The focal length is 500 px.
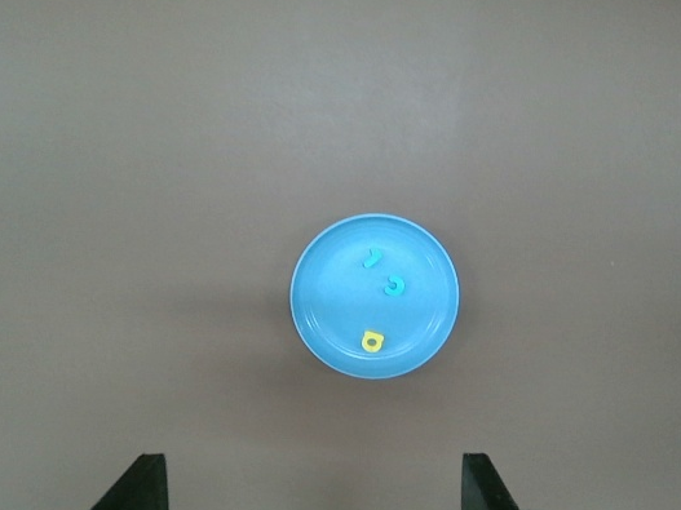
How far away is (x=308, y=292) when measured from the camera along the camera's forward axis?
598mm

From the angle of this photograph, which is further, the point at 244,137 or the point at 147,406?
the point at 147,406

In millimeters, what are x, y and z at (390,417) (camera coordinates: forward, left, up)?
(629, -64, -208)

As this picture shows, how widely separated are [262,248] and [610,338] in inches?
17.49

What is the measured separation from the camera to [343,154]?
0.587 m

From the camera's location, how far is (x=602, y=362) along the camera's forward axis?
617 millimetres

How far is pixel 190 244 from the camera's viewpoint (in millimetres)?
604

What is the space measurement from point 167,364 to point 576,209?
0.535m

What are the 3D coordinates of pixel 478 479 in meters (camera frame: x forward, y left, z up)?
(0.129, -0.037, -0.059)

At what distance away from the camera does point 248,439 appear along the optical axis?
2.085ft

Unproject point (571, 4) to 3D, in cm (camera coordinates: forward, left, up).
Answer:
(56.2, -25.8, 28.0)

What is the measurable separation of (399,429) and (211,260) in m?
0.319

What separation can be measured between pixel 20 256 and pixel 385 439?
506 mm

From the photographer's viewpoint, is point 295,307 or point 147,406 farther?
point 147,406

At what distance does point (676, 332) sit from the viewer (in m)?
0.611

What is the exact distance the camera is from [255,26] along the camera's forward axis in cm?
57.0

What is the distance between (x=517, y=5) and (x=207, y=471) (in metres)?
0.678

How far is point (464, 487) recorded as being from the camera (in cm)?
14.5

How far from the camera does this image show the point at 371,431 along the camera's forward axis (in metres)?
0.632

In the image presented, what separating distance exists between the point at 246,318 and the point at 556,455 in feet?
1.434

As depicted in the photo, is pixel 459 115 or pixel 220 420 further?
pixel 220 420
